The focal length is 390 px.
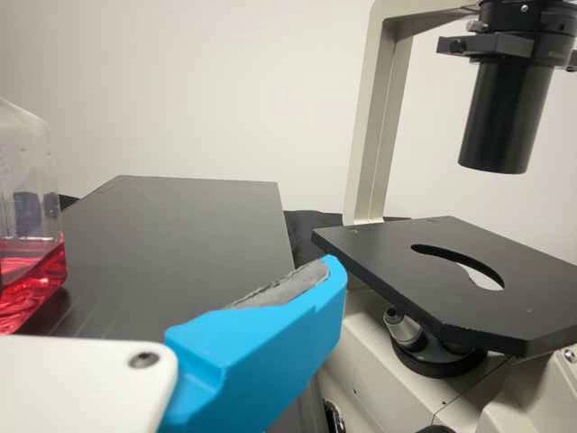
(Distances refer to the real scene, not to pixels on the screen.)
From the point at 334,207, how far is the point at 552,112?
2.006 feet

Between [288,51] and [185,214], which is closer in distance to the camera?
[185,214]

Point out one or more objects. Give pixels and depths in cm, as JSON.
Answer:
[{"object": "beige microscope", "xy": [433, 271], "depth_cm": 29.5}, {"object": "flask", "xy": [22, 253], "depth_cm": 23.4}]

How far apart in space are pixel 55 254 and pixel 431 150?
96.1 centimetres

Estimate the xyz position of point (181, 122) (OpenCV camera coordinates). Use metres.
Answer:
(-0.269, -0.234, 0.986)

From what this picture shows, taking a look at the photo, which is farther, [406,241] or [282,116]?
[282,116]

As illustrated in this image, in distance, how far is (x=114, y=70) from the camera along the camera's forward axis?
94.4 cm

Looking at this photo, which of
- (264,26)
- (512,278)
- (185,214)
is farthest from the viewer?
(264,26)

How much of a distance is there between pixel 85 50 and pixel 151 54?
0.503 feet

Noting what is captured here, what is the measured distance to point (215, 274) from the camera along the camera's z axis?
317 millimetres

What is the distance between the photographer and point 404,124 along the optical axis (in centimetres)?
101.0

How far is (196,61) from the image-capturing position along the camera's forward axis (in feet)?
3.087

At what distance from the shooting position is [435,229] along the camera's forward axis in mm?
392

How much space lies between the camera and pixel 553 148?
1.059m

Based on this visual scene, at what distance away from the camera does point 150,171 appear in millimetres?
1029

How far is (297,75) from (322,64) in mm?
66

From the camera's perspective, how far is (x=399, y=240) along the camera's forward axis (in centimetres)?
35.3

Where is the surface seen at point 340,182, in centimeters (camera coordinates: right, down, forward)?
(13.8, -8.9, 105.6)
